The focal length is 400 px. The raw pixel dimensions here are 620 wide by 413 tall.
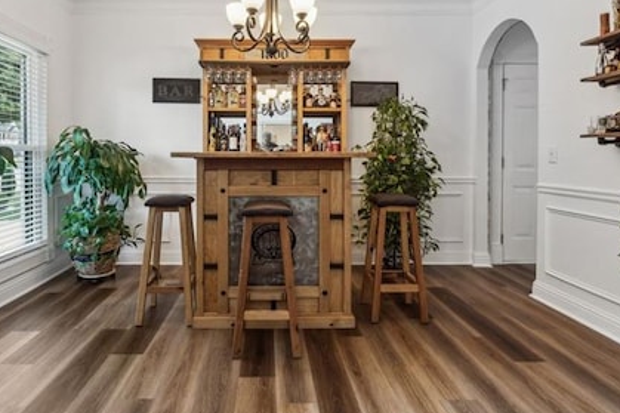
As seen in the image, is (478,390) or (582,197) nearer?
(478,390)

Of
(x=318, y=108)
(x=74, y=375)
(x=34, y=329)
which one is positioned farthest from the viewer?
(x=318, y=108)

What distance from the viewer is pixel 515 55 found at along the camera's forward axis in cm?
406

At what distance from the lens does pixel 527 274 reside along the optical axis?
155 inches

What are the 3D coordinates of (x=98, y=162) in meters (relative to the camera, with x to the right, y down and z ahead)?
(-1.75, -0.37, 3.10)

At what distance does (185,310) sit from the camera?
269 centimetres

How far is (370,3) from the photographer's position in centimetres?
385

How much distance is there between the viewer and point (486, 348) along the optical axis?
246 centimetres

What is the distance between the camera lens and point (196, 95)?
3824 millimetres

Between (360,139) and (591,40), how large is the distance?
1943mm

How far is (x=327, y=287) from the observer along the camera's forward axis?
263 centimetres

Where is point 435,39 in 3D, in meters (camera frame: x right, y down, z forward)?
(1.24, -1.70, 3.99)

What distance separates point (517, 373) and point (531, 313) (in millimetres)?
975

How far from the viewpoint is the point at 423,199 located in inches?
151

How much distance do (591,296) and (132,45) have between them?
430 centimetres

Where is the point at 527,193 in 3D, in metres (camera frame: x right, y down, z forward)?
(2.15, -0.16, 4.22)

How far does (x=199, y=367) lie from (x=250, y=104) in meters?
2.34

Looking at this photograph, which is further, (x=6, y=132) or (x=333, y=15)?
(x=333, y=15)

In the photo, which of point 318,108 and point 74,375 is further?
point 318,108

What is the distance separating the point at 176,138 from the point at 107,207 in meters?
0.99

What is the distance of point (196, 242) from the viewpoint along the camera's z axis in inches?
99.9

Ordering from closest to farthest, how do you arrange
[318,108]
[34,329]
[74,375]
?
[74,375] < [34,329] < [318,108]

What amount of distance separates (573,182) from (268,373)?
94.9 inches
